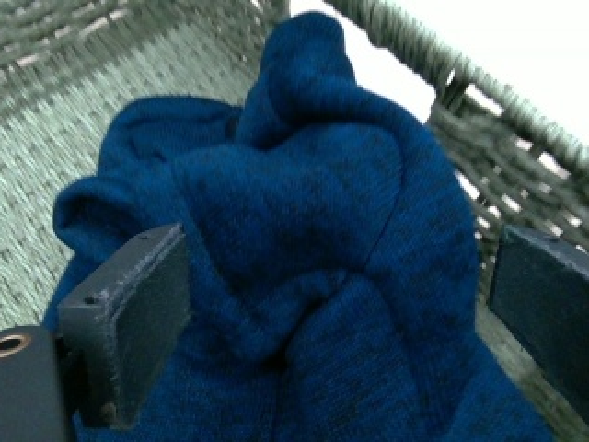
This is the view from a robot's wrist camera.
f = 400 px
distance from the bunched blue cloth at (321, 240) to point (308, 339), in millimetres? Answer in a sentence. In the real scene, the bunched blue cloth at (321, 240) and point (308, 339) are separated by 35 millimetres, point to point.
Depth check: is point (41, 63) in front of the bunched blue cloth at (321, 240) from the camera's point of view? No.
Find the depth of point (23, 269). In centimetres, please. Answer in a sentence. In this image, the depth of point (23, 269) is roughly 21 centimetres.
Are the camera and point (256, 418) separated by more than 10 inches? No.
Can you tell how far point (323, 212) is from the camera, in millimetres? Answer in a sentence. The depth of point (323, 212) is 125 millimetres.
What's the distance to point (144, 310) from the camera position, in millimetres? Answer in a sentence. From the lens, point (144, 310) is about 75 millimetres away.
